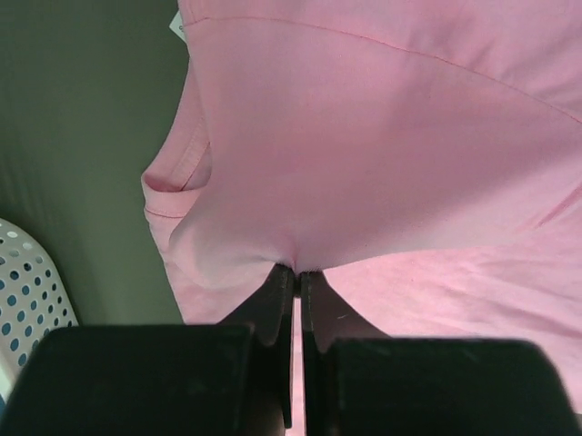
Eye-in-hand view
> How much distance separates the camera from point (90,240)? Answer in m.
~0.252 meters
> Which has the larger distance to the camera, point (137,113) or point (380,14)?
point (137,113)
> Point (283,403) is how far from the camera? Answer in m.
~0.067 meters
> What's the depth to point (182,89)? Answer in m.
~0.204 meters
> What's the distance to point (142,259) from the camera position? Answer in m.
~0.255 meters
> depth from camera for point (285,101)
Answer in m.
~0.195 meters
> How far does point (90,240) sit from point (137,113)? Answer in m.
~0.102 meters
